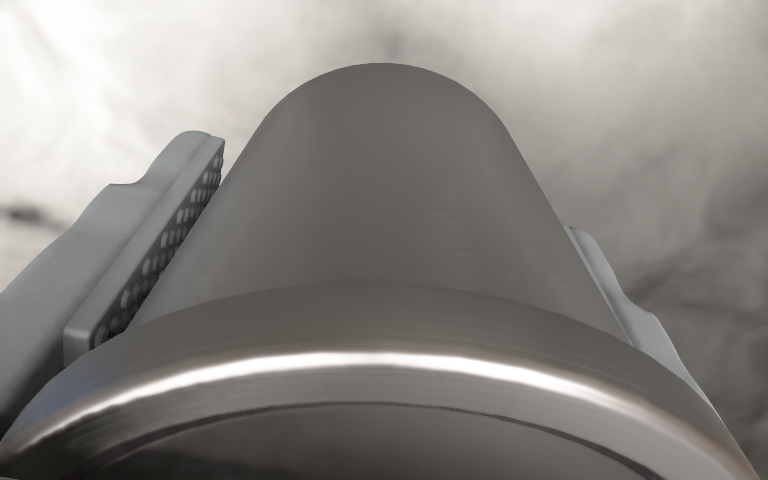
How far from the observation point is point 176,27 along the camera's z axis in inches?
9.04

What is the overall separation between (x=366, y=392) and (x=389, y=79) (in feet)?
0.303

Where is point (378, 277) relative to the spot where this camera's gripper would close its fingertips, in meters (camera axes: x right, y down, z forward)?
(-0.001, 0.011, -0.090)

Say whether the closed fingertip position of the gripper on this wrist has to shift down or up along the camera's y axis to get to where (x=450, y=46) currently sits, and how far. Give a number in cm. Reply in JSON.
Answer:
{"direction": "up", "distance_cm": 7.2}

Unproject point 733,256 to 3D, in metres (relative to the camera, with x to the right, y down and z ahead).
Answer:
(0.174, 0.008, 0.281)

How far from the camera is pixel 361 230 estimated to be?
0.210 feet

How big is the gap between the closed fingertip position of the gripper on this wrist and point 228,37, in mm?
131

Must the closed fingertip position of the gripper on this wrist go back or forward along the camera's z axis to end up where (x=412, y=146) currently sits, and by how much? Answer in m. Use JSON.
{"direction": "back", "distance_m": 0.058}

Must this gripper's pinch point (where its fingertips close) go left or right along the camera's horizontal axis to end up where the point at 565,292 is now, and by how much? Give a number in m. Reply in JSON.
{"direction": "right", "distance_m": 0.020}

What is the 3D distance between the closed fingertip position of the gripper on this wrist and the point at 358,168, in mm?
67

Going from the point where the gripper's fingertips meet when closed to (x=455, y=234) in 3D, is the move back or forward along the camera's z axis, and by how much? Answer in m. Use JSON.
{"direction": "back", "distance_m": 0.081}

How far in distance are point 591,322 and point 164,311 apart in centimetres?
4.7

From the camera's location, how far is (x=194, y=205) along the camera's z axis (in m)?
0.116

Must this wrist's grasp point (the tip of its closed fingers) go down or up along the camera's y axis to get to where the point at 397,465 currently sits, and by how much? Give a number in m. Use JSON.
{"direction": "down", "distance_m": 0.027}

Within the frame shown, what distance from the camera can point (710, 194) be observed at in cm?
26.4

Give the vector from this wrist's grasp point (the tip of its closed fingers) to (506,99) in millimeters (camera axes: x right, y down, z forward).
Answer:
(52, -53, 97)

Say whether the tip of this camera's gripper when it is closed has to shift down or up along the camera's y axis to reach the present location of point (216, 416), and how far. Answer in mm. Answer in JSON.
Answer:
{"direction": "down", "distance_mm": 21}

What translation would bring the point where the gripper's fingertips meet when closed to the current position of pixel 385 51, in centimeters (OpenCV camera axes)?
(0.0, -7.1, 8.7)

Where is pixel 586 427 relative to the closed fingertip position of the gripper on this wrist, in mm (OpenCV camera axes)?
(15, 22, -102)
